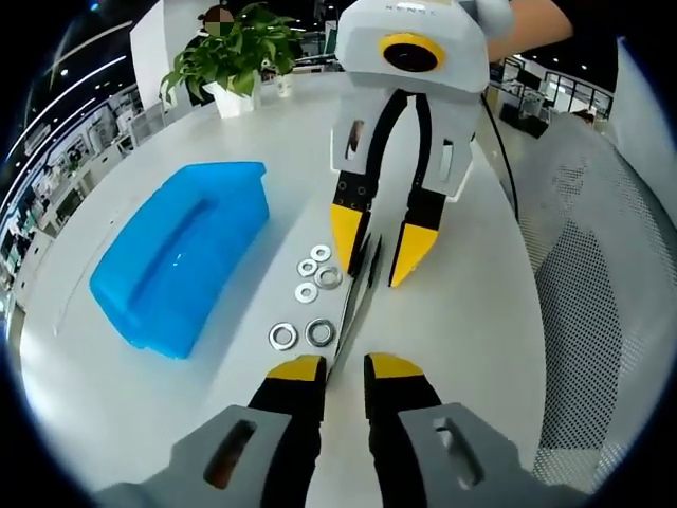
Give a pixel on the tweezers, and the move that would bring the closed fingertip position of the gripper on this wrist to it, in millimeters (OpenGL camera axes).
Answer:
(354,302), offset (4, 27, -31)

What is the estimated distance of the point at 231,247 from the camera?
0.156 m

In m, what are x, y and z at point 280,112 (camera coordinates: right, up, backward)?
(-0.152, 0.348, -0.453)

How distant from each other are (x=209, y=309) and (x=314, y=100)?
2.049ft

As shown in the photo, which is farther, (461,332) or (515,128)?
(515,128)

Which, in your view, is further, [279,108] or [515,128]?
[515,128]

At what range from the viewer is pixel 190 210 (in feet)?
0.682

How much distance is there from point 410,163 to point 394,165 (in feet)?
0.083

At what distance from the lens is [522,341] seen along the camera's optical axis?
11.6 cm

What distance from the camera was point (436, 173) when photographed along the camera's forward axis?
4.43 inches

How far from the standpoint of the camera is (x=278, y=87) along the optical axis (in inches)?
22.17

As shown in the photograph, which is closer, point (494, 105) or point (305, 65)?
point (305, 65)

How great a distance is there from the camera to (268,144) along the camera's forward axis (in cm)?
31.8

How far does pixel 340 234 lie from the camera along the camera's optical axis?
0.142 meters

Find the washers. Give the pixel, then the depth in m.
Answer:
(319,333), 0.133 m

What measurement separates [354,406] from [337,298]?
71 millimetres

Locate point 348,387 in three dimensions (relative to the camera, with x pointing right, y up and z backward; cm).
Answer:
(0.3, -7.6, -11.1)

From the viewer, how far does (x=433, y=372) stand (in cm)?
11.3

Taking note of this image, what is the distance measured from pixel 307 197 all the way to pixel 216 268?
0.382 feet
